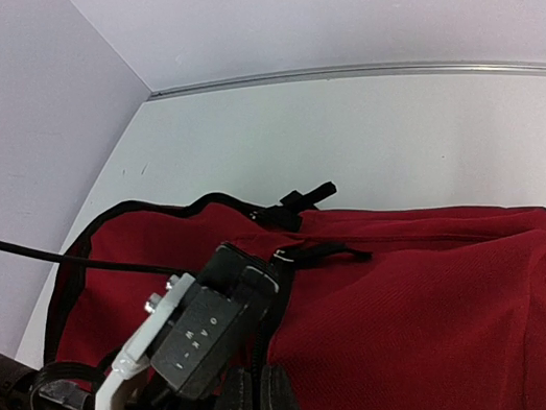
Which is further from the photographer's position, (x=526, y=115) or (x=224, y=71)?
(x=224, y=71)

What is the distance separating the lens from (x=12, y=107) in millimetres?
551

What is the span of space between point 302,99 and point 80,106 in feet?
1.596

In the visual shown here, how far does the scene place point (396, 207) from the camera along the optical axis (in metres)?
0.389

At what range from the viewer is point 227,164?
0.547 m

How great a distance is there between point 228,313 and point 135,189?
0.581 meters

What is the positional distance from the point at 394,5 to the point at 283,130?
24.9 centimetres

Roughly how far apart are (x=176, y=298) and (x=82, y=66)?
2.520ft

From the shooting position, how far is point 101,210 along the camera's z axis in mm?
643

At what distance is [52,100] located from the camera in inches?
24.66

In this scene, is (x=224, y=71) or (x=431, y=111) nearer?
(x=431, y=111)

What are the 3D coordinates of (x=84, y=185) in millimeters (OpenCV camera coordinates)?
(-414, -42, 715)

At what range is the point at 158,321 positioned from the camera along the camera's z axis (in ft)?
0.323

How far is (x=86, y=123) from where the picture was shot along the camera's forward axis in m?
0.705

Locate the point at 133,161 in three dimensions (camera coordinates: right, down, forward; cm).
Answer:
(-27.9, -8.7, 67.9)

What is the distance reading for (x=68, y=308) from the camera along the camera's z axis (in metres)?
0.276

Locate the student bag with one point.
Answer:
(409, 300)
